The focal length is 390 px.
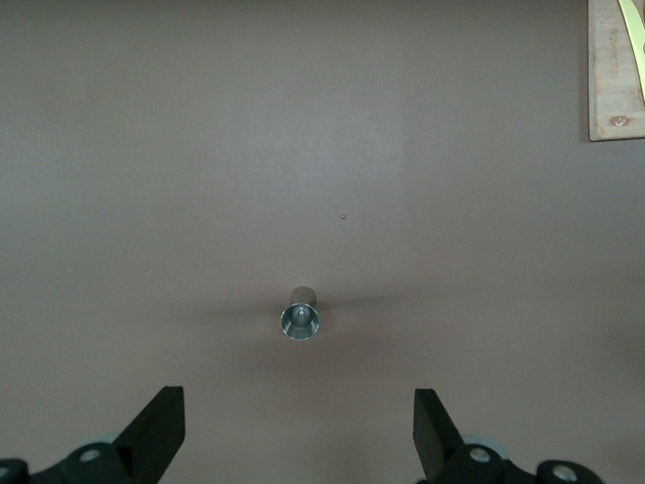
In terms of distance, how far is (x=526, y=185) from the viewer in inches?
23.01

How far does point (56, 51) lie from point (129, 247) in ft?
0.954

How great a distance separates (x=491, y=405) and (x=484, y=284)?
7.95 inches

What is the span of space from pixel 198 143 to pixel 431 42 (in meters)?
0.367

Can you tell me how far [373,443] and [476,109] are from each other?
0.543 meters

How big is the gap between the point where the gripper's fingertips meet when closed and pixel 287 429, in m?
0.517

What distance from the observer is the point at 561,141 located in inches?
22.74

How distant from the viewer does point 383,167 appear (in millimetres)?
576

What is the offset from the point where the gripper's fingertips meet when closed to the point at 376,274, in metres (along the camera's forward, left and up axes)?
(0.432, -0.087, 0.019)

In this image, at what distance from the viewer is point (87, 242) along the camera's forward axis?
58.0cm

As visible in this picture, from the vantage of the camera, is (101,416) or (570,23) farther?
(101,416)

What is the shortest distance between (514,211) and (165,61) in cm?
55.6

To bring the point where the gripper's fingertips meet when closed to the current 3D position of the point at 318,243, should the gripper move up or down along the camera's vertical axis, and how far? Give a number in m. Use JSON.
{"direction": "up", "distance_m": 0.066}

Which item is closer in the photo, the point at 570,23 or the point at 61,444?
the point at 570,23

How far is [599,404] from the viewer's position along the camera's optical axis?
63.3 cm

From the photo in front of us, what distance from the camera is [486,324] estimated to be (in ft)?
2.003

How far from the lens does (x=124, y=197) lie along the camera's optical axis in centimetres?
57.3

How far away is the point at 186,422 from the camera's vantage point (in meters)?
0.619

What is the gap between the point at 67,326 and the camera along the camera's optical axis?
1.952ft

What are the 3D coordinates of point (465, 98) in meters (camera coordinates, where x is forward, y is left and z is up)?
(0.566, -0.203, 0.216)

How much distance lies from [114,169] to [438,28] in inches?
20.14

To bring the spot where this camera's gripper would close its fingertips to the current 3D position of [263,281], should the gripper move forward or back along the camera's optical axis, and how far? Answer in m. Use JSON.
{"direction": "forward", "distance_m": 0.429}

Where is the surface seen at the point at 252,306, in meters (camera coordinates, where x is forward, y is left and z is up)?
(0.598, 0.112, -0.091)

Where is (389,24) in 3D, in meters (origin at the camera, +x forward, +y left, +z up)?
(0.552, -0.090, 0.315)

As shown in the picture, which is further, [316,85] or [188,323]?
[188,323]
